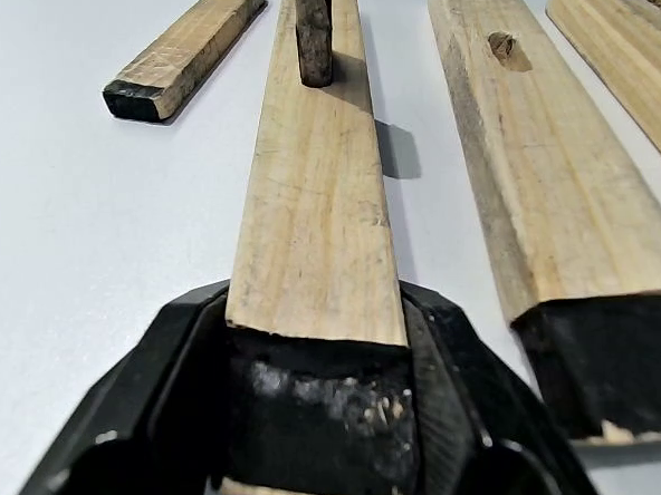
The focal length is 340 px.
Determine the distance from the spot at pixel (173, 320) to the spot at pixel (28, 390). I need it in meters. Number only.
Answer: 0.050
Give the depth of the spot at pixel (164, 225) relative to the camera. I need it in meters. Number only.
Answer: 0.110
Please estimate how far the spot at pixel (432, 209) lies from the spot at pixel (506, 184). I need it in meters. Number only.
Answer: 0.025
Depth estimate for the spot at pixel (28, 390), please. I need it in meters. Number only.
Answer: 0.078
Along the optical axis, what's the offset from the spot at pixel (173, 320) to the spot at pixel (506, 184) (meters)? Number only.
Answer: 0.033
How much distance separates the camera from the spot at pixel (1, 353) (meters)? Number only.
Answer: 0.083
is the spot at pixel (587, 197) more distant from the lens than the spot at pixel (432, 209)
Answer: no
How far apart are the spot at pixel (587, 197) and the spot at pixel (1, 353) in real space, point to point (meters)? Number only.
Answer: 0.158
